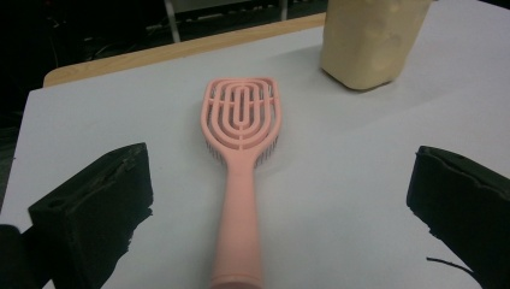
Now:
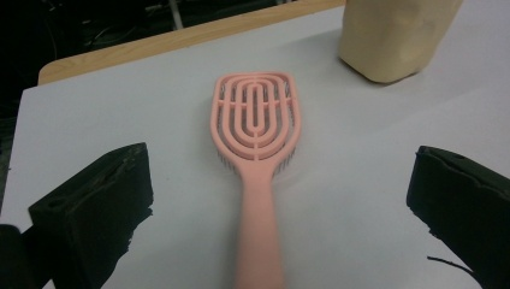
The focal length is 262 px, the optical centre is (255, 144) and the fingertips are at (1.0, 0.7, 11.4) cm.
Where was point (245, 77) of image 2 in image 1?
[234, 81]
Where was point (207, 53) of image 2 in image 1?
[201, 62]
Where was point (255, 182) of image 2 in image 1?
[239, 169]
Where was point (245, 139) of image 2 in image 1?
[232, 131]
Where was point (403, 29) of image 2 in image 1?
[373, 41]
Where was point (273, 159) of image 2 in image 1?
[256, 148]
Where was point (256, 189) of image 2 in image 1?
[239, 175]
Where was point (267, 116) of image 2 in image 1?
[252, 112]
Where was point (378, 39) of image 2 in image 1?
[352, 50]
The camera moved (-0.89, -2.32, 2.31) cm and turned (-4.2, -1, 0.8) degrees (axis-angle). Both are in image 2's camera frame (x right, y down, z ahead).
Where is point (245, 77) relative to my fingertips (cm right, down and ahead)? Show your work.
In image 1: (234, 81)
Lens distortion: small
Without the rotation = (234, 81) rotated by (4.2, 1, -0.8) degrees = (237, 61)
Disparity in y = 61 - 77 = -16 px
Pixels from centre = 61 - 144 = -83 px
Depth = (focal length × move down - pixels from centre × move ahead) / disparity = (262 × (-2.32) - (-83) × 2.31) / (-16) = (-607.84 - (-191.73)) / (-16) = -416.11 / (-16) = 26.0 cm
Right of the camera = (x - centre x) × depth / focal length = (245 - 255) × 26.0 / 262 = -1.0 cm
Down from the camera = (y - centre y) × depth / focal length = (77 - 144) × 26.0 / 262 = -6.6 cm
Offset = (right, down, depth) - fingertips = (-1.0, -6.6, 26.0) - (1.0, 0.7, 11.4) = (-2.0, -7.3, 14.6) cm
If I closed now, would that point be between the fingertips? no
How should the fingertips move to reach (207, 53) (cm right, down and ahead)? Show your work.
In image 1: (201, 62)
Lens distortion: small, but the parallax is too slight for a reliable depth
Depth by eye ≈ 33.8 cm
Right of the camera = (x - centre x) × depth / focal length = (207 - 255) × 33.8 / 262 = -6.2 cm
Down from the camera = (y - centre y) × depth / focal length = (53 - 144) × 33.8 / 262 = -11.7 cm
Offset = (right, down, depth) - fingertips = (-6.2, -11.7, 33.8) - (1.0, 0.7, 11.4) = (-7.2, -12.4, 22.4) cm
If I closed now, would that point be between the fingertips? no
